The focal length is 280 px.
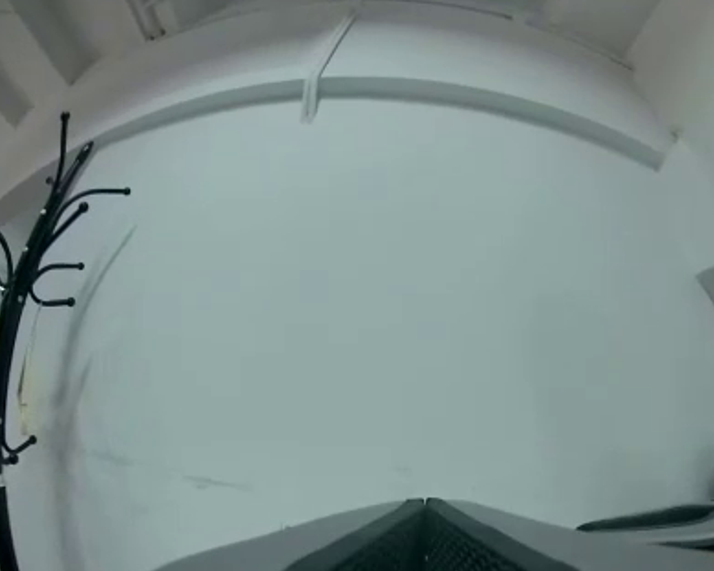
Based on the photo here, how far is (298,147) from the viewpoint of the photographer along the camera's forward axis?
777mm

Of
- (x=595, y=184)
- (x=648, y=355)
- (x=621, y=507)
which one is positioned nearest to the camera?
(x=621, y=507)

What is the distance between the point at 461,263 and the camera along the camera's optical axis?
560mm

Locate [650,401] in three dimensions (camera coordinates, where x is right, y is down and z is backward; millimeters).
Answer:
(645, 219, -364)

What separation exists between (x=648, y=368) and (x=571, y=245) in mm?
354

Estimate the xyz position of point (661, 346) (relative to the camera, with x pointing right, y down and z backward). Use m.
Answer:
(0.727, 0.097, -0.416)

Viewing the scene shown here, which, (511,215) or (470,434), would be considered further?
(511,215)

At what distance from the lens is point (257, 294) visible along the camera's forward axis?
57.9 centimetres

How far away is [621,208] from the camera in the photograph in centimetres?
60.9

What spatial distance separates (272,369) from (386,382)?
8.39 inches

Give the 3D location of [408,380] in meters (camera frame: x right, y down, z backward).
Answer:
(0.088, 0.167, -0.463)

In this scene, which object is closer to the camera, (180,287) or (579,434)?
(579,434)

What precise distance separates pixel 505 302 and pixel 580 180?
0.52m

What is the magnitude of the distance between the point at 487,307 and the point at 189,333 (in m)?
0.61

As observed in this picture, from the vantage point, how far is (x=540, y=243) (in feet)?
1.86

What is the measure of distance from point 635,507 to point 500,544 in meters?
0.67

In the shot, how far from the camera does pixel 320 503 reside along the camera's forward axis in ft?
1.25

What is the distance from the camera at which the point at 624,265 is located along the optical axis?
1.718ft

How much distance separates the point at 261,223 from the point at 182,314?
0.26 m

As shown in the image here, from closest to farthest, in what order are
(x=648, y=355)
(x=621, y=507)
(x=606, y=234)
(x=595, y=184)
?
1. (x=621, y=507)
2. (x=648, y=355)
3. (x=606, y=234)
4. (x=595, y=184)

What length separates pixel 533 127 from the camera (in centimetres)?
77.3

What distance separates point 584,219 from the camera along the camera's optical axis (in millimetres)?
594

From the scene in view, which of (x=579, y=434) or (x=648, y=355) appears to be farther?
(x=648, y=355)
